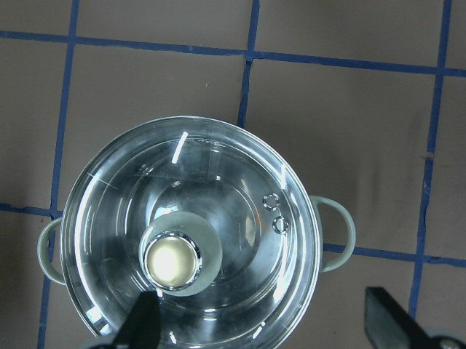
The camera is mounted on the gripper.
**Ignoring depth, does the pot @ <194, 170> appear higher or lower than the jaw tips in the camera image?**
Higher

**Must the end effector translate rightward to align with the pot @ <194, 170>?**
No

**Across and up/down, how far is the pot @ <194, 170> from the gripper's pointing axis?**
6.0 cm left and 3.5 cm up

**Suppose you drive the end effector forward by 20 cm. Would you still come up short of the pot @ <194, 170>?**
Yes

